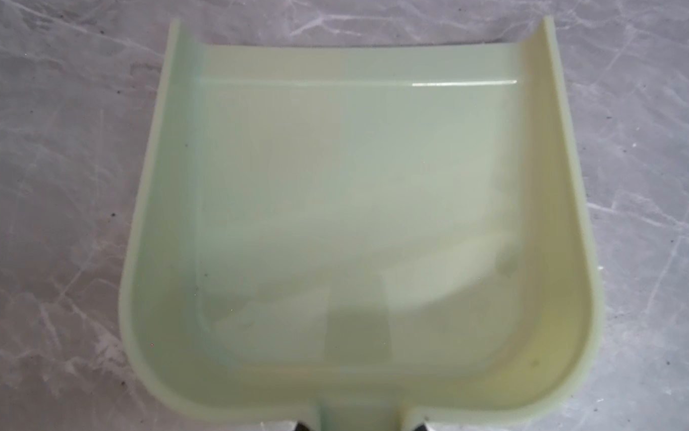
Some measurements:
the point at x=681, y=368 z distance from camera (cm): 13
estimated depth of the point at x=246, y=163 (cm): 12
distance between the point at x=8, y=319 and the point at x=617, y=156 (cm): 26
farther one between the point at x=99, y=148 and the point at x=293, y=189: point at x=99, y=148
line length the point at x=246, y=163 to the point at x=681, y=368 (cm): 18
